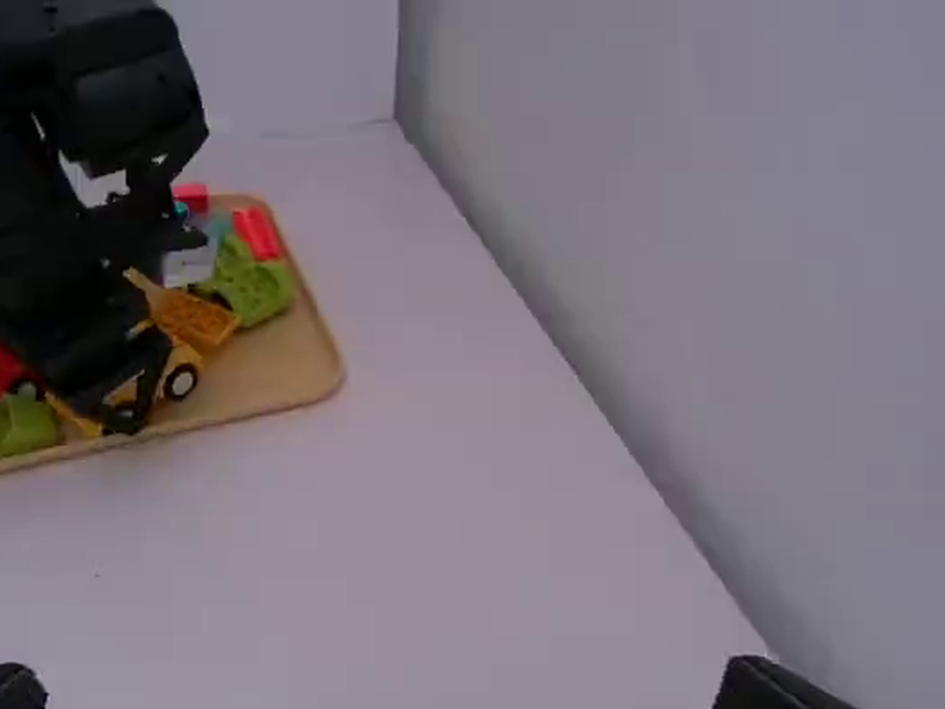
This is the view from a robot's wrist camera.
- If the gripper is at the image centre, which way, right or left, must it move in the image to reach the green block near (20, 424)? Format: JSON
- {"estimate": "left"}
- Which way, right or left, should you tell someone standing behind the camera and facing the same way to turn so the tan tray near (280, 365) is straight ahead? Format: JSON
- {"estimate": "left"}
